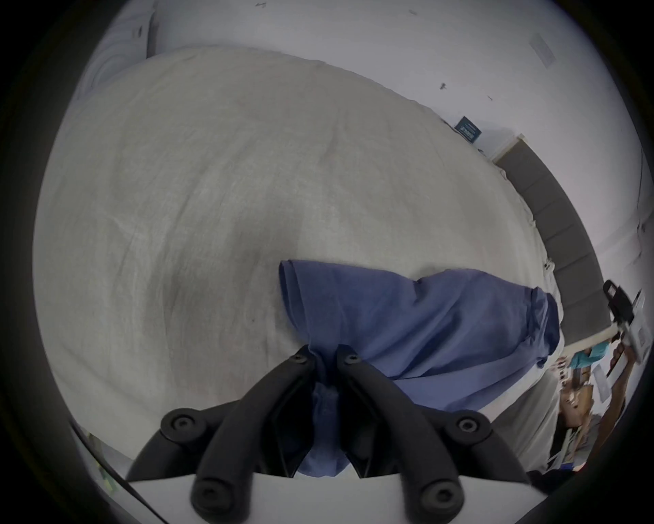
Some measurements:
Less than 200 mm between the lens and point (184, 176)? yes
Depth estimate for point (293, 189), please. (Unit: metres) 0.156 m
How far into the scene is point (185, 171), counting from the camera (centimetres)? 12.6 cm
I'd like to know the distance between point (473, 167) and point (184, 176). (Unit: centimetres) 70.3 cm
